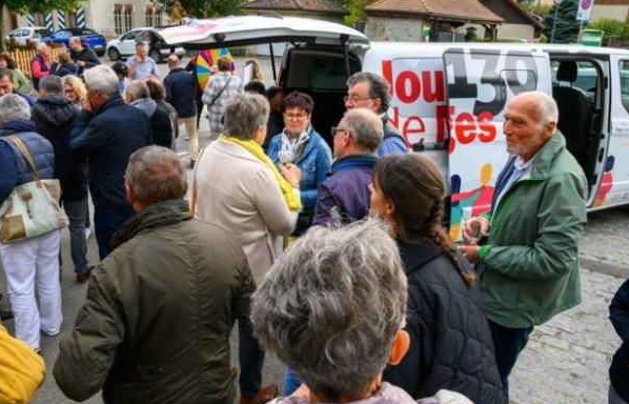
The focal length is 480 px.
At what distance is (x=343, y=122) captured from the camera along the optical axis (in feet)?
8.59

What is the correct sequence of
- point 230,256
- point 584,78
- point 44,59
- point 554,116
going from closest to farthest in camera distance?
1. point 230,256
2. point 554,116
3. point 584,78
4. point 44,59

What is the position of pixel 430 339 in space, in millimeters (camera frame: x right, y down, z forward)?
(369, 436, 1531)

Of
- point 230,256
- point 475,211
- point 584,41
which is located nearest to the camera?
point 230,256

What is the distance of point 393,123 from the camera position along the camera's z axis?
414 centimetres

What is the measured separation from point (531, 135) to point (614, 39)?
21.9 meters

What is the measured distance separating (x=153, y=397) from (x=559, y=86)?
5.35 meters

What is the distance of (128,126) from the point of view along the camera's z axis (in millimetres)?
3771

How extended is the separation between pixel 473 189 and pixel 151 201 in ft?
10.6

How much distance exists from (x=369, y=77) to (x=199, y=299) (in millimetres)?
2297

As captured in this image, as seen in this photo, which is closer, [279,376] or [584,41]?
[279,376]

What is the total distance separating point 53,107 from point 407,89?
300cm

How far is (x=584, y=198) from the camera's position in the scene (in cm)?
242

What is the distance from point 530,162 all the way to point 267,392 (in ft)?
6.98

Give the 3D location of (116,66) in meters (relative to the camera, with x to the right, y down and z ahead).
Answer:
(-3.17, -2.16, 7.59)

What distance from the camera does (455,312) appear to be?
153 cm

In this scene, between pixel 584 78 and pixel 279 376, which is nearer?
pixel 279 376

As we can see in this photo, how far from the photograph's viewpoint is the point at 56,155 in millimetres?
3968

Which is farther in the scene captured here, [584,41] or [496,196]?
[584,41]

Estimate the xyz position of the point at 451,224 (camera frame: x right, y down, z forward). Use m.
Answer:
(1.28, 0.21, 4.46)

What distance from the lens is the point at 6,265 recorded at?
3323 millimetres

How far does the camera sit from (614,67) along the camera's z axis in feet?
16.8

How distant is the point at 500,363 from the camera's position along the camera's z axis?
2.68 meters
